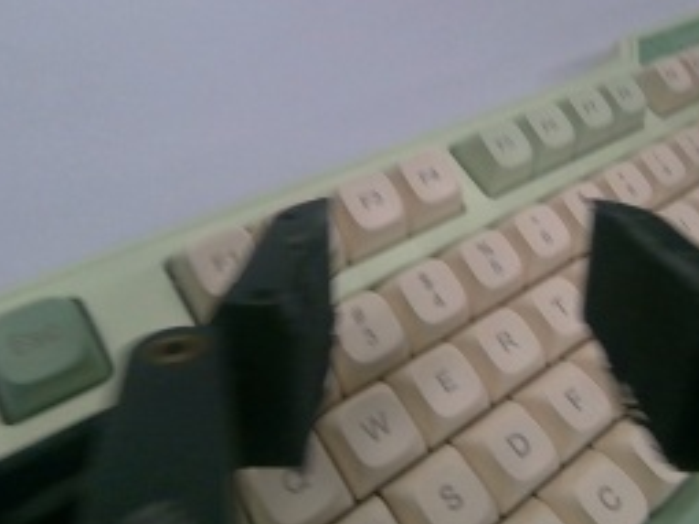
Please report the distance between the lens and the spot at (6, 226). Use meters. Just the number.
0.172
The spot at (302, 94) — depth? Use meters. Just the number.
0.221
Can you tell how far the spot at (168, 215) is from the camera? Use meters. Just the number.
0.182
